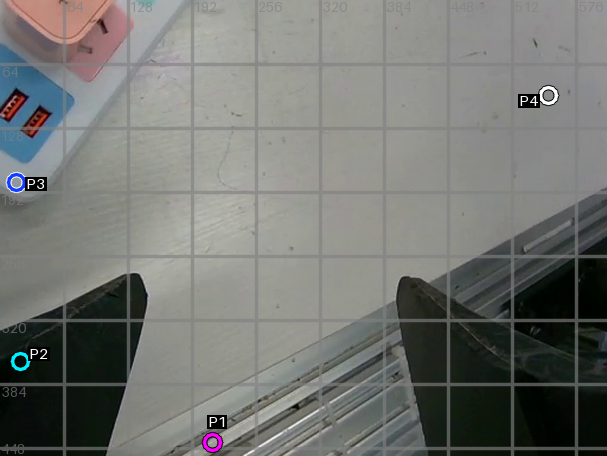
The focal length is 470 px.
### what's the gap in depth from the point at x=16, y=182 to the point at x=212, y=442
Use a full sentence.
Compared with the point at x=16, y=182, the point at x=212, y=442 is farther from the lens by 10.4 cm.

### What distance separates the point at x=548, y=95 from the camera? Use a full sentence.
Relative to the camera, the point at x=548, y=95 sits at a depth of 40.3 cm.

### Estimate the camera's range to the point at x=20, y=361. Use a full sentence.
The photo places the point at x=20, y=361 at a depth of 8.1 cm.

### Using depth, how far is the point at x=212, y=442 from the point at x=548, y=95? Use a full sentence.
The distance separating the point at x=212, y=442 and the point at x=548, y=95 is roughly 38.1 cm.

